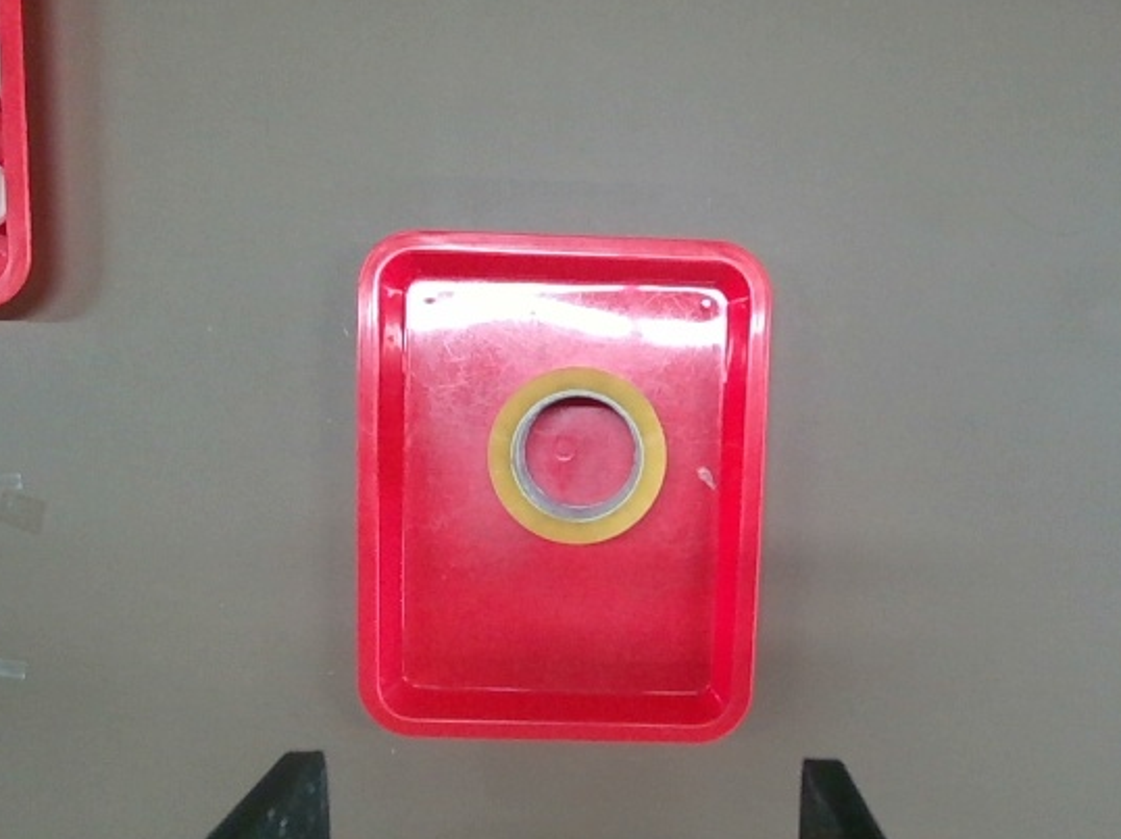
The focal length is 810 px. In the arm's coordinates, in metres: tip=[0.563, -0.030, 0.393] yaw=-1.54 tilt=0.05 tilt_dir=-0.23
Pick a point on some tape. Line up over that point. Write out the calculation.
Tape: at (578, 454)
Spot straight below the gripper: (595, 536)
Error right in the image ~ -0.010 m
Error up in the image ~ 0.054 m
Image right, in the arm's axes = (cos(yaw), sin(yaw)) = (cos(-1.54), sin(-1.54)) = (0.031, -1.000)
Image up, in the arm's axes = (-sin(yaw), cos(yaw)) = (1.000, 0.031)
Move = error right * image right + error up * image up = -0.010 * (0.031, -1.000) + 0.054 * (1.000, 0.031) = (0.054, 0.012) m
Goal = tip + move = (0.563, -0.030) + (0.054, 0.012) = (0.617, -0.018) m
Length of the move = sqrt(0.054**2 + 0.012**2) = 0.055 m
Already lined up (within 0.02 m)? 0.055 >= 0.02, so no
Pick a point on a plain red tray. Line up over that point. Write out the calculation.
Plain red tray: at (390, 500)
Spot straight below the gripper: (595, 536)
Error right in the image ~ -0.136 m
Error up in the image ~ 0.025 m
Image right, in the arm's axes = (cos(yaw), sin(yaw)) = (cos(-1.54), sin(-1.54)) = (0.031, -1.000)
Image up, in the arm's axes = (-sin(yaw), cos(yaw)) = (1.000, 0.031)
Move = error right * image right + error up * image up = -0.136 * (0.031, -1.000) + 0.025 * (1.000, 0.031) = (0.021, 0.137) m
Goal = tip + move = (0.563, -0.030) + (0.021, 0.137) = (0.584, 0.107) m
Length of the move = sqrt(0.021**2 + 0.137**2) = 0.139 m
Already lined up (within 0.02 m)? 0.139 >= 0.02, so no
